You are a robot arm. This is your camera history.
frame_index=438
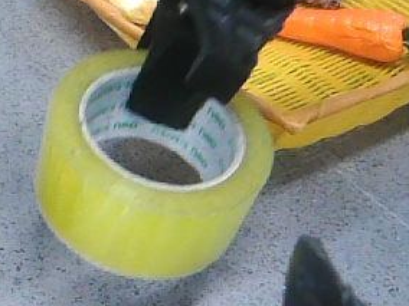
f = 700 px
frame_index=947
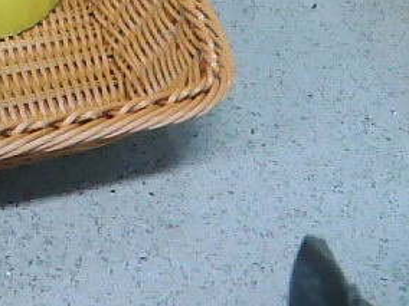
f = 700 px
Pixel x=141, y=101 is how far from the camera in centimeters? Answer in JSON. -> {"answer_cm": 30.6}
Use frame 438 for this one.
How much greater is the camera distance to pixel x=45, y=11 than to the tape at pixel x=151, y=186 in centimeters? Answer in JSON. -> {"answer_cm": 31.2}
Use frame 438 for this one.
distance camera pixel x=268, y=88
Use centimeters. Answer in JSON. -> {"answer_cm": 55.3}
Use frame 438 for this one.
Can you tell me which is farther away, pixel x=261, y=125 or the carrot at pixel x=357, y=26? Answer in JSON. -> {"answer": "carrot at pixel x=357, y=26"}
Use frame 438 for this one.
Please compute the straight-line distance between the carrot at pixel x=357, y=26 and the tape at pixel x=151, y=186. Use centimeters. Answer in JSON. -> {"answer_cm": 34.5}
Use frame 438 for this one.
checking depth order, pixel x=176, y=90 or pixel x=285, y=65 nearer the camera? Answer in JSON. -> {"answer": "pixel x=176, y=90"}
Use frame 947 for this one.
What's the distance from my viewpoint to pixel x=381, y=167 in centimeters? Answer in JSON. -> {"answer_cm": 39.3}
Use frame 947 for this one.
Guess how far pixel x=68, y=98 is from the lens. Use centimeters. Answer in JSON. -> {"answer_cm": 36.7}
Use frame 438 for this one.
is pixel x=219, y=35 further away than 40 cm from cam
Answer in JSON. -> {"answer": false}
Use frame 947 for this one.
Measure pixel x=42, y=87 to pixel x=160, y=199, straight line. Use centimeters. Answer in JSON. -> {"answer_cm": 8.8}
